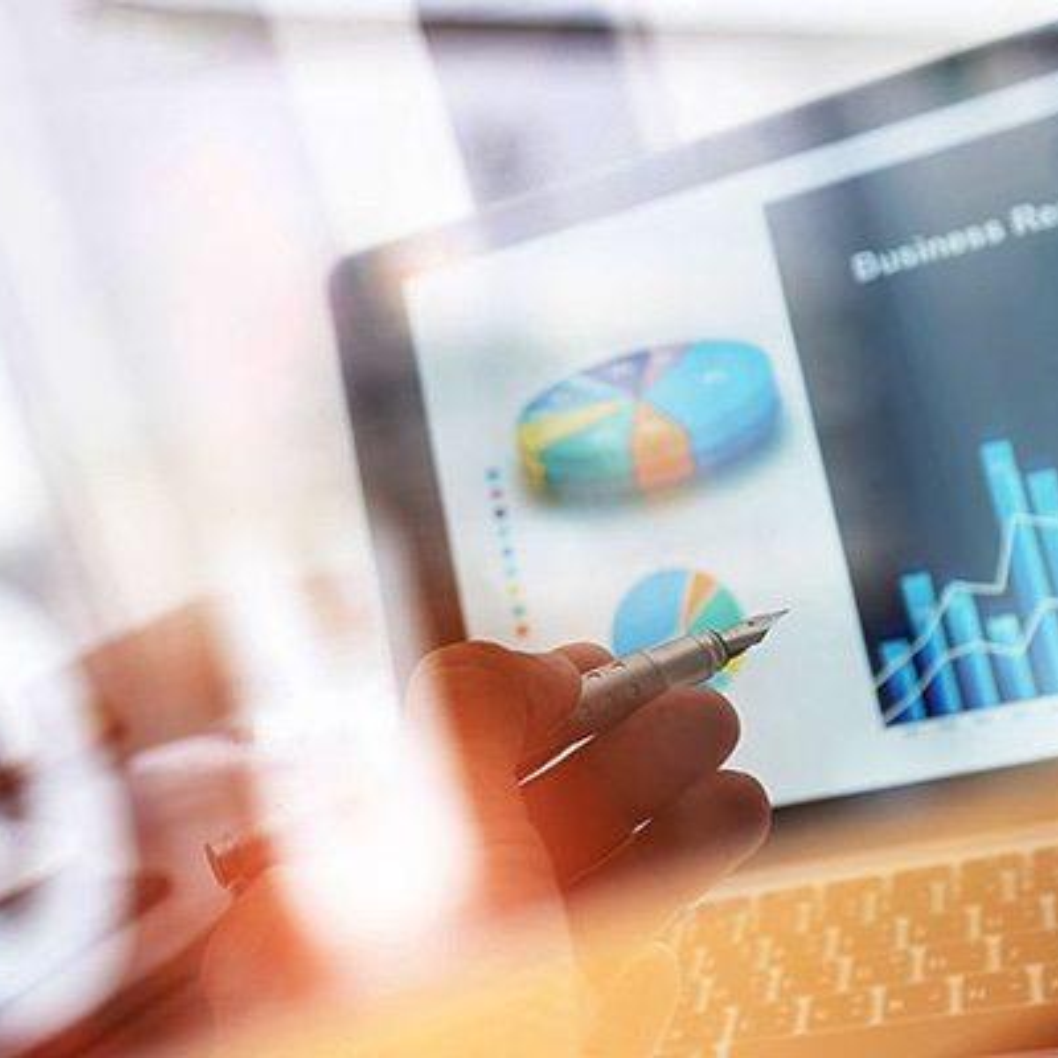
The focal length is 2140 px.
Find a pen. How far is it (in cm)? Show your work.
Pixel: (585, 718)
Edges: (215, 876), (786, 612)
Apparent size = √((786 - 215)² + (876 - 612)²) = 629 px
Physical size ≈ 13.8 cm
Distance from the camera = focal length × physical size / apparent size = 2140 × 13.8 / 629 = 47.0 cm
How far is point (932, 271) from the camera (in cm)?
58.3
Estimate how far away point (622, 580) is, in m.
0.617
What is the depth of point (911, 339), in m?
0.584
